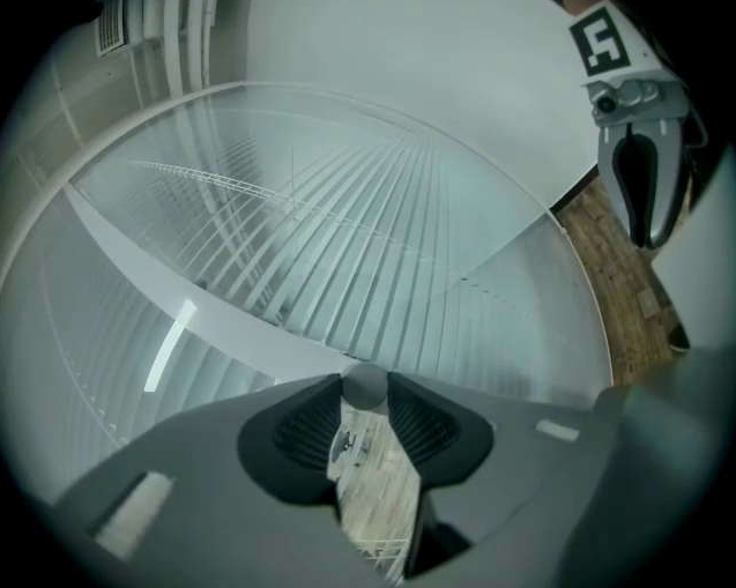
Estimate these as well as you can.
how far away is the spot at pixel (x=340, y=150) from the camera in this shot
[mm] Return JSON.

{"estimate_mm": 291}

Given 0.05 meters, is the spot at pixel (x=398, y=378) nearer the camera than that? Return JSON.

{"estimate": false}

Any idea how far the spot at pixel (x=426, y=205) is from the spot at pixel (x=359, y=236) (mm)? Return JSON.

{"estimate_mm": 160}

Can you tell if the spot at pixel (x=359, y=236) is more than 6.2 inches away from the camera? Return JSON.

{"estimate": true}

